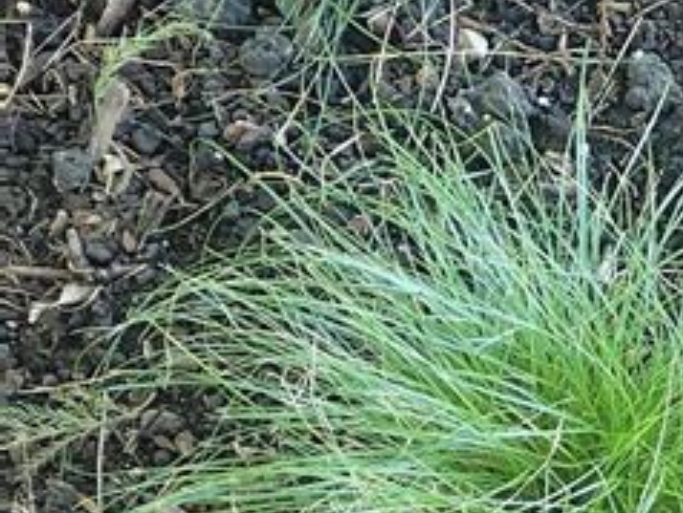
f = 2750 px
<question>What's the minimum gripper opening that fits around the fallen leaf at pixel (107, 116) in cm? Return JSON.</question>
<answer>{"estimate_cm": 1.0}</answer>
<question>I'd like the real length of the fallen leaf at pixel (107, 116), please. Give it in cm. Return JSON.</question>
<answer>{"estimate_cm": 3.0}</answer>
